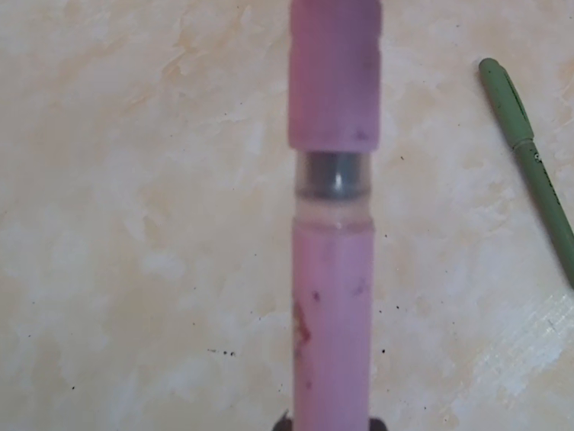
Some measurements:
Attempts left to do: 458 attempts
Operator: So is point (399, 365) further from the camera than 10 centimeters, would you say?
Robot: yep
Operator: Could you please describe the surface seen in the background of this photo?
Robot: It is a cream-coloured, marbled surface with a few small dark specks.
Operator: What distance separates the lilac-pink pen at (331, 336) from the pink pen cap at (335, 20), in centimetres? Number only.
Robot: 3.9
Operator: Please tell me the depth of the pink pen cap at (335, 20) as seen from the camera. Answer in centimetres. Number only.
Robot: 6.2
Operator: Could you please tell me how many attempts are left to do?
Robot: 458 attempts
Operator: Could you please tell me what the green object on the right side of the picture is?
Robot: A green pen
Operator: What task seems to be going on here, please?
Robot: Capping or uncapping a pink pen
